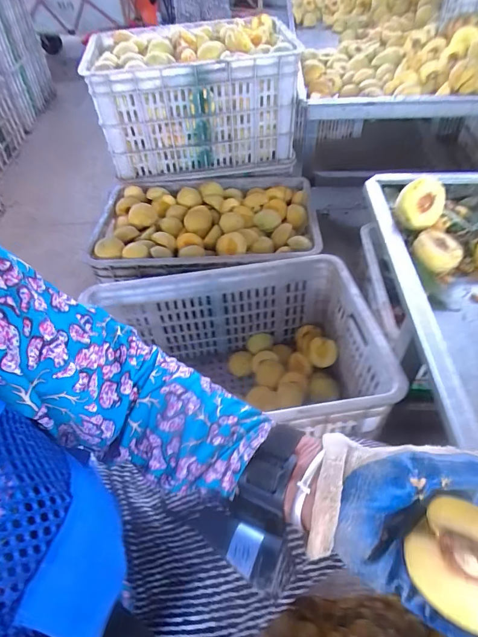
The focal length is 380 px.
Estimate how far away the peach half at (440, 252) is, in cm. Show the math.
Edge pixels: (417, 236), (458, 266)
Physical size ≈ 7.3 cm
Apparent size = √((458 − 417)² + (266 − 236)²) = 51 px
Distance from the camera = focal length × physical size / apparent size = 380 × 7.3 / 51 = 54.4 cm
